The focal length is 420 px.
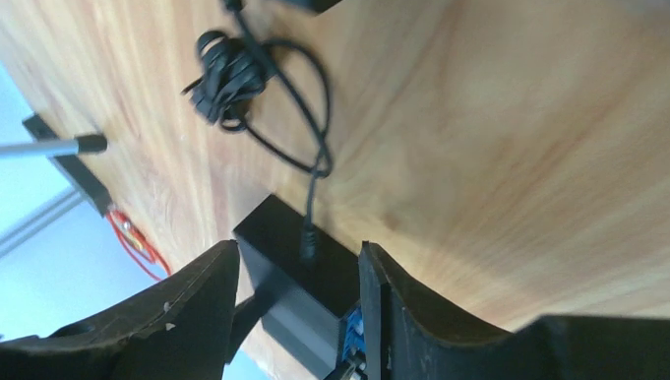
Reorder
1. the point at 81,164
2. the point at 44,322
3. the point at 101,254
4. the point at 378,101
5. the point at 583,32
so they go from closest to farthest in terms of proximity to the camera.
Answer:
the point at 583,32
the point at 378,101
the point at 81,164
the point at 44,322
the point at 101,254

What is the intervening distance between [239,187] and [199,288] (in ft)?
0.464

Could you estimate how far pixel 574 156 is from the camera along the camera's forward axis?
90 mm

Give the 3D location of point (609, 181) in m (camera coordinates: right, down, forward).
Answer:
(0.056, -0.002, 0.089)

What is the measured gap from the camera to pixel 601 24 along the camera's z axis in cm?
7.2

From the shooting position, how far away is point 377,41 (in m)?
0.105

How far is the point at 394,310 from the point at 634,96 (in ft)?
0.189

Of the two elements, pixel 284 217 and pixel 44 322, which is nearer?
pixel 284 217

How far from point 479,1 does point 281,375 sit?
2.041 ft

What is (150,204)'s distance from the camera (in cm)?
46.0

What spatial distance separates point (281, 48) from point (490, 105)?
0.218ft

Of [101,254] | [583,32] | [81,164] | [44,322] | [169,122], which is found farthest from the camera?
[101,254]

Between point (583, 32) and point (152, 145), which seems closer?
point (583, 32)

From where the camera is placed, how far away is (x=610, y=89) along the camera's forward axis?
7.8cm

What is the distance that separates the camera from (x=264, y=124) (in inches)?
6.66

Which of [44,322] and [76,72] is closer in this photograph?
[76,72]

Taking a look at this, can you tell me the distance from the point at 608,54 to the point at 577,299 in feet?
0.227

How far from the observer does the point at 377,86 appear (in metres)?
0.115

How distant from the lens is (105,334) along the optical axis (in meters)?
0.065

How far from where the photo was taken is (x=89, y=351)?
0.049 meters

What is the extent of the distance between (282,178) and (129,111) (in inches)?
6.22

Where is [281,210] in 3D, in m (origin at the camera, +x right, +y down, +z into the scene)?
(-0.025, 0.010, 0.199)

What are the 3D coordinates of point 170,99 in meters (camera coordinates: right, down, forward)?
(-0.088, -0.048, 0.221)
